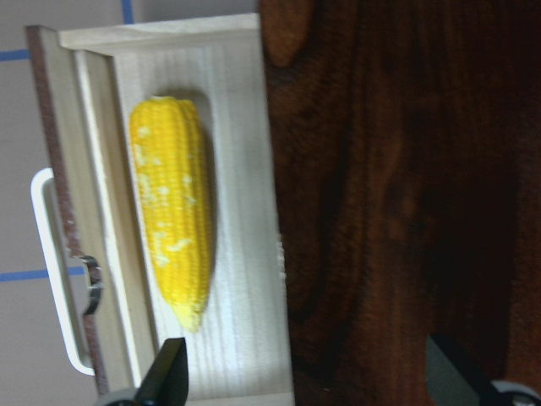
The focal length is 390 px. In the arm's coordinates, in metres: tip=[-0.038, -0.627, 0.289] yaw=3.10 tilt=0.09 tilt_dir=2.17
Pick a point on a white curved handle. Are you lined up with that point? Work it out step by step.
White curved handle: pixel (44, 200)
Spot straight below the gripper: (286, 274)
Gap right in the picture ≈ -0.167 m
Gap up in the picture ≈ 0.042 m
Picture right, in the arm's axes = (cos(yaw), sin(yaw)) = (cos(3.10), sin(3.10)) = (-0.999, 0.042)
Picture up, in the arm's axes = (-sin(yaw), cos(yaw)) = (-0.042, -0.999)
Move = gap right * picture right + gap up * picture up = -0.167 * (-0.999, 0.042) + 0.042 * (-0.042, -0.999) = (0.165, -0.049) m
New position = tip + move = (-0.038, -0.627) + (0.165, -0.049) = (0.127, -0.676) m
Distance to move = sqrt(0.165^2 + (-0.049)^2) = 0.172 m
Lined up (within 0.02 m)? 0.172 >= 0.02, so no
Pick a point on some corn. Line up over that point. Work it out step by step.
Corn: pixel (166, 137)
Spot straight below the gripper: (286, 274)
Gap right in the picture ≈ -0.074 m
Gap up in the picture ≈ 0.084 m
Picture right, in the arm's axes = (cos(yaw), sin(yaw)) = (cos(3.10), sin(3.10)) = (-0.999, 0.042)
Picture up, in the arm's axes = (-sin(yaw), cos(yaw)) = (-0.042, -0.999)
Move = gap right * picture right + gap up * picture up = -0.074 * (-0.999, 0.042) + 0.084 * (-0.042, -0.999) = (0.070, -0.087) m
New position = tip + move = (-0.038, -0.627) + (0.070, -0.087) = (0.032, -0.714) m
Distance to move = sqrt(0.070^2 + (-0.087)^2) = 0.112 m
Already lined up (within 0.02 m)? 0.112 >= 0.02, so no
